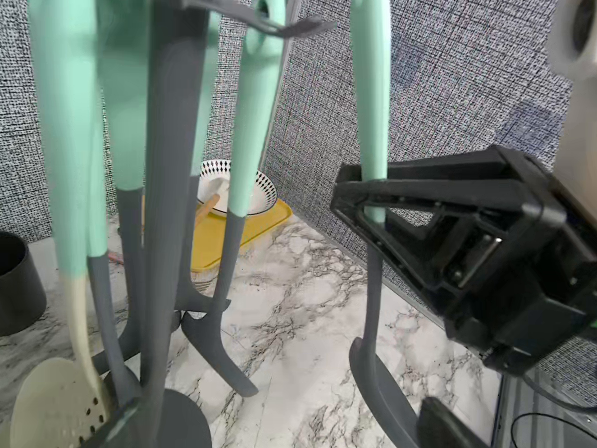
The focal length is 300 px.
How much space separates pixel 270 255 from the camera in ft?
1.94

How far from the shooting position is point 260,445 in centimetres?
35.0

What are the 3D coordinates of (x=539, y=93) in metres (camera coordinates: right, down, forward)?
(0.352, -0.179, 0.481)

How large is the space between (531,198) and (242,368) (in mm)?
390

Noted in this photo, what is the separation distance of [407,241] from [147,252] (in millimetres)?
129

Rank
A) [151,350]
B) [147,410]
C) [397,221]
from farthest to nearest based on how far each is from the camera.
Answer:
1. [147,410]
2. [151,350]
3. [397,221]

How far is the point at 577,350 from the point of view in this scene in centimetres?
55.1

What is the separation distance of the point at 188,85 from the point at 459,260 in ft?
0.43

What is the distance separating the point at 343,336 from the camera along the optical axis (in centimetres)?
50.9

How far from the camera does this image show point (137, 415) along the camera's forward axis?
0.290 ft

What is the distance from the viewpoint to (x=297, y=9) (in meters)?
0.64

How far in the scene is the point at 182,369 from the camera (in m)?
0.38

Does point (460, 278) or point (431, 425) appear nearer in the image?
point (431, 425)

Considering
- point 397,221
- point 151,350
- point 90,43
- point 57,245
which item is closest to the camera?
point 90,43

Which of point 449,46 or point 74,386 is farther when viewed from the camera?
point 449,46

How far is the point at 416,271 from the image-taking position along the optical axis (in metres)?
0.15

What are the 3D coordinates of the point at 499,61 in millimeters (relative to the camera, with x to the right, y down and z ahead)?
(302, -230, 494)

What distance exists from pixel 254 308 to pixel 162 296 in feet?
1.11

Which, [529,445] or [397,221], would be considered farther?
[529,445]

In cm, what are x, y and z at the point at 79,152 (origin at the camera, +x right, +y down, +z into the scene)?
(-6.6, -2.0, 8.8)

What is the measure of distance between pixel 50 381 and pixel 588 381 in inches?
31.02

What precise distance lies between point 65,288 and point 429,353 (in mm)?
567

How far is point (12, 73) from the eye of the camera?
0.37 meters
